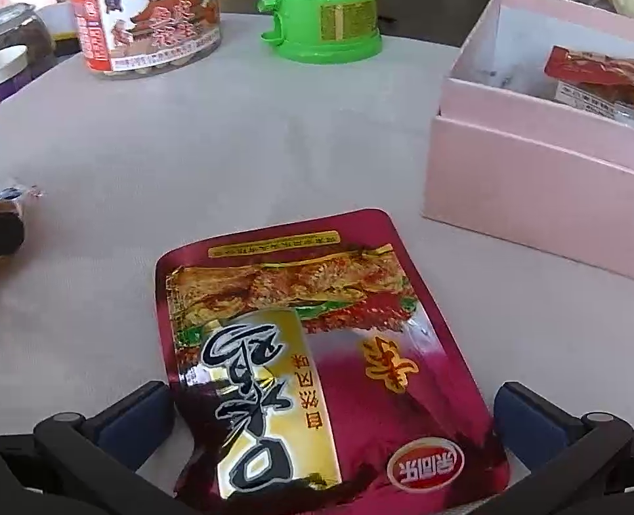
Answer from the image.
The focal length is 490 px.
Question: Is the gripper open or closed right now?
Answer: The gripper is open.

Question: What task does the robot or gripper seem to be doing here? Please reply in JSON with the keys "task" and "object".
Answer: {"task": "reaching to grasp or place an item", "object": "shiny packet with Chinese writing"}

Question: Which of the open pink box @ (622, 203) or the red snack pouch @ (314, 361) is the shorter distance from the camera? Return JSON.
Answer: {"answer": "red snack pouch"}

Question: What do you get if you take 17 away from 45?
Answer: 28

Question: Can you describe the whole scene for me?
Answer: A shiny dark red packet with Chinese writing and a picture of food lies on a pale surface, with a gripper's two fingers on either side of it. A pink box with a red packet inside is on the right, and a bright green plastic object and a clear jar with a red and white label stand at the back. Part of a small wrapped item shows at the left edge.

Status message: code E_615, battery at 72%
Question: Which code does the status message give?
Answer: The status message gives the code E_615.

